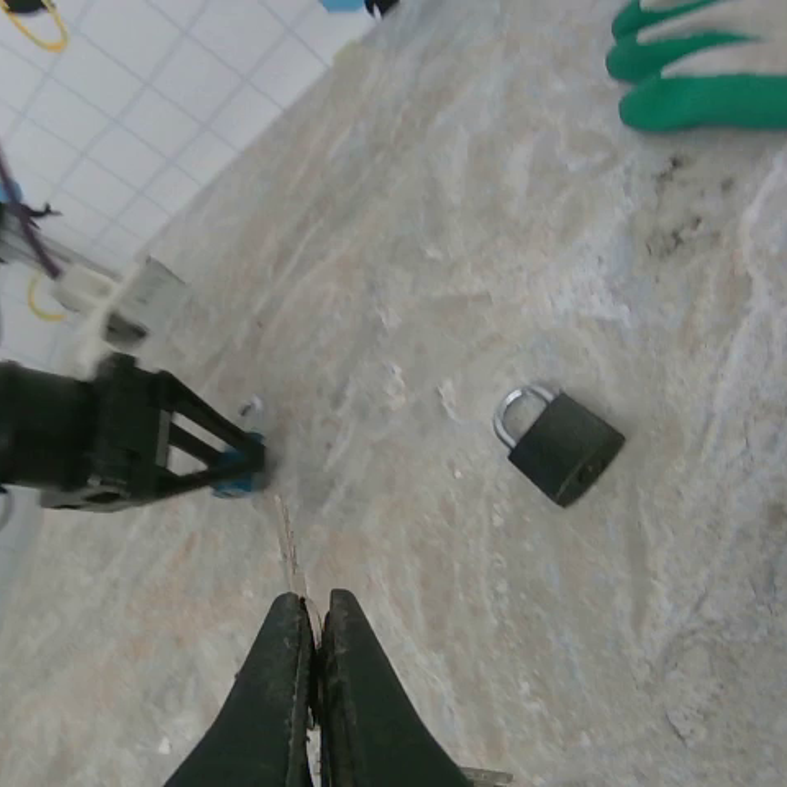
- Taking horizontal pixel position as a number rising toward the right, does the padlock score higher than the green glove?
- no
- With the camera looking straight north, which compass direction, west or east, leads from the padlock toward the green glove?
- east
- When handing tools across in bottom-to-top image order, which of the green glove or the padlock passes over first?
- the padlock
